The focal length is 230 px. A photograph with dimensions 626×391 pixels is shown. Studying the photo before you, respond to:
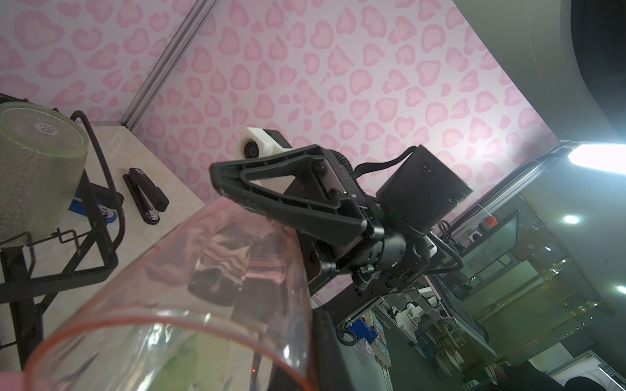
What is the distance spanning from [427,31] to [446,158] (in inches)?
14.28

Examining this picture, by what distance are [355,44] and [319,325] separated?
77.5 centimetres

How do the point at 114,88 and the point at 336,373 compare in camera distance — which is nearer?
the point at 336,373

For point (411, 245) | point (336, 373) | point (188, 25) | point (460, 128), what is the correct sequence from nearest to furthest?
point (336, 373) < point (411, 245) < point (188, 25) < point (460, 128)

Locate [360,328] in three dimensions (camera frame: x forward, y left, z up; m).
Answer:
(0.919, -0.186, -0.496)

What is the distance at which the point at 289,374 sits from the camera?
62 mm

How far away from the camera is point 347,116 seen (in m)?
0.741

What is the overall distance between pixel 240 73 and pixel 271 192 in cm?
73.1

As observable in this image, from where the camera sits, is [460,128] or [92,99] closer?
[92,99]

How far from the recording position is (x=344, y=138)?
2.493 feet

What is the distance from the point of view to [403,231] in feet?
0.687

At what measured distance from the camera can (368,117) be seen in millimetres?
741

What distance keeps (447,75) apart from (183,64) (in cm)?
81.9

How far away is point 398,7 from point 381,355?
115.6 cm

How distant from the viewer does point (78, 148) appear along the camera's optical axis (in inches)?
7.55

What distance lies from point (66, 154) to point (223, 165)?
175 mm

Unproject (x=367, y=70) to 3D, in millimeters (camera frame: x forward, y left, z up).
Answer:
(705, -167, 360)

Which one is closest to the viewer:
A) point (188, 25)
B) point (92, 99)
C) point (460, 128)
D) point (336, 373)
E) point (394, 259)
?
point (336, 373)

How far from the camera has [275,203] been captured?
112 mm

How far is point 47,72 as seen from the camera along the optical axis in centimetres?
47.0

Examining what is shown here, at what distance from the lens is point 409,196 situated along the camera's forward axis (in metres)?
0.201

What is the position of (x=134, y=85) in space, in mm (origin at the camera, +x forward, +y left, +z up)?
(681, 540, 312)

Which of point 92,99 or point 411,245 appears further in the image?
point 92,99
